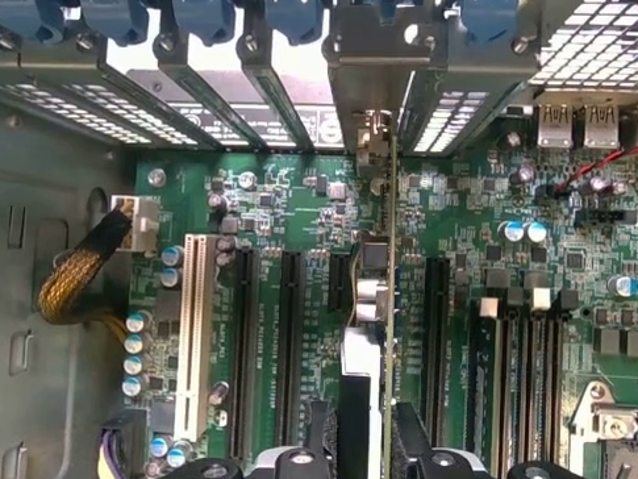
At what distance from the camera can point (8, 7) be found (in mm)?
110

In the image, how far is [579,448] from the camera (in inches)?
8.40

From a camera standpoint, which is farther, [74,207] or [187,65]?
[74,207]

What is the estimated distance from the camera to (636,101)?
0.193m

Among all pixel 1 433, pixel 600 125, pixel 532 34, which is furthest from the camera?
pixel 600 125

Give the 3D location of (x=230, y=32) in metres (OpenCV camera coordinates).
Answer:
(-0.020, -0.047, 0.115)

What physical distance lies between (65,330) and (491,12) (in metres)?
0.184

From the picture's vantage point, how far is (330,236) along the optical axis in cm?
22.6

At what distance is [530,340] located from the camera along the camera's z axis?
0.213 m

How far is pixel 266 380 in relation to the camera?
227mm

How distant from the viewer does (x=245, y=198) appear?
230mm

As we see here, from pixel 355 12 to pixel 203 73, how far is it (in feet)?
0.137

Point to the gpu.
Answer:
(368, 280)

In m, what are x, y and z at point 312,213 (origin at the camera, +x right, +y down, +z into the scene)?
(-0.003, -0.011, 0.227)

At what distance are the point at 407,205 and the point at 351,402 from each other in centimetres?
10.6

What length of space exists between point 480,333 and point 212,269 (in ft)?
0.384

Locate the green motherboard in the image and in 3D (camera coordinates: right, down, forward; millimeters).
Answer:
[295, 183], at (-10, -25, 228)

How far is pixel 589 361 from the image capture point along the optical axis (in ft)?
0.704

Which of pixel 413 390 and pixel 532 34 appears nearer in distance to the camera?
pixel 532 34
